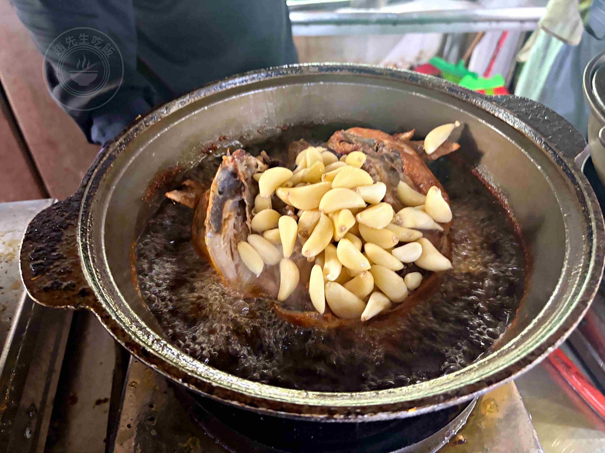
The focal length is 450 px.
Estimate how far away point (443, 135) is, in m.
0.386
